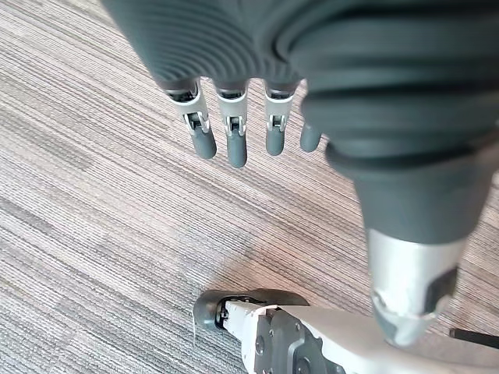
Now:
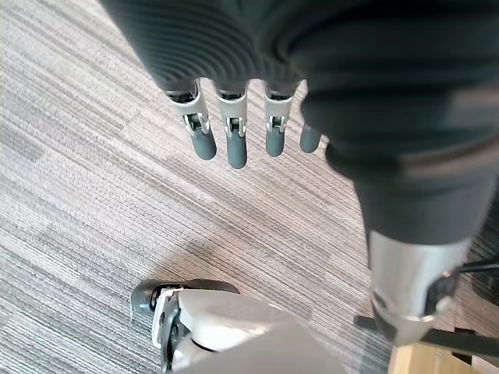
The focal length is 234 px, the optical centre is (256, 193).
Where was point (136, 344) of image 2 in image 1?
[203, 363]
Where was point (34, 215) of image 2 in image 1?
[90, 226]
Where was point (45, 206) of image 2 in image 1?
[99, 216]
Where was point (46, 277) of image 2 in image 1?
[106, 291]
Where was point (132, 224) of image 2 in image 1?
[187, 230]
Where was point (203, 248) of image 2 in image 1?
[263, 252]
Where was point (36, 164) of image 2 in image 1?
[86, 174]
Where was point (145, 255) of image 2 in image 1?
[203, 263]
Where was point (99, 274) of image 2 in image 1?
[158, 286]
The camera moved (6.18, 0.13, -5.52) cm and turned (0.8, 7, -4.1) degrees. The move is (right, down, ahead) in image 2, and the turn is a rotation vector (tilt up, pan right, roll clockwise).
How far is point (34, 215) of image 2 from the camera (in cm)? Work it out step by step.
In image 1: (90, 226)
Lens distortion: small
With the camera's turn undone = (90, 226) rotated by (-0.8, -7, 4.1) degrees = (40, 219)
Parallax in x = 40 - 34 = 6 px, too small to triangulate
Estimated depth ≈ 43.6 cm
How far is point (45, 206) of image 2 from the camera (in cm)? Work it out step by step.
In image 1: (99, 216)
Lens distortion: small
With the camera's turn undone = (99, 216) rotated by (-0.8, -7, 4.1) degrees = (52, 208)
Parallax in x = 52 - 45 = 7 px, too small to triangulate
Estimated depth ≈ 44.4 cm
